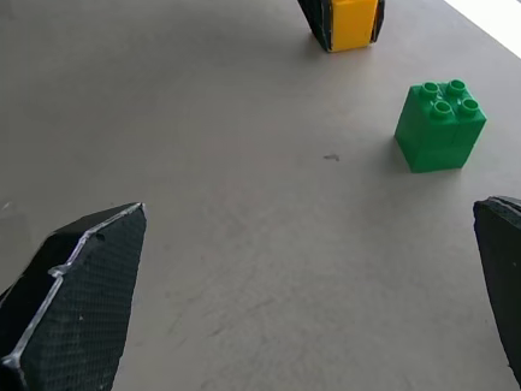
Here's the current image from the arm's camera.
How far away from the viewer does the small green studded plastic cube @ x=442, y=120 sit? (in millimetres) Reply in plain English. The small green studded plastic cube @ x=442, y=120 has a depth from the camera of 230 millimetres.
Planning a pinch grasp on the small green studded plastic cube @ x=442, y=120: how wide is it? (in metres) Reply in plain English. The width across the small green studded plastic cube @ x=442, y=120 works out to 0.048 metres.
